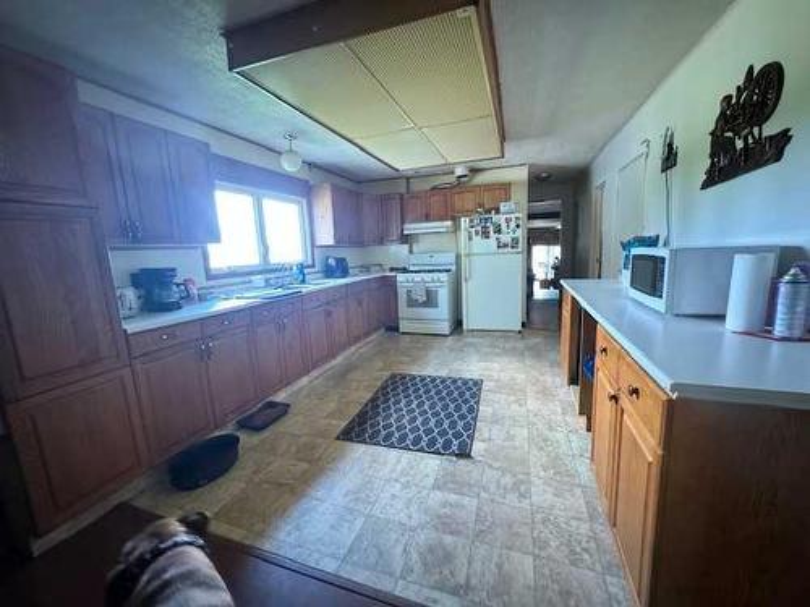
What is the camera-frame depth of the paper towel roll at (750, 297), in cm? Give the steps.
Opposite edges: (757, 252), (746, 333)
Real size across the line of sight: about 29.5 cm
Size in the image = sqrt((757 - 746)^2 + (333 - 252)^2) = 82 px
Focal length: about 330 px
Distance from the camera = focal length * real size / size in the image = 330 * 29.5 / 82 = 118.7 cm
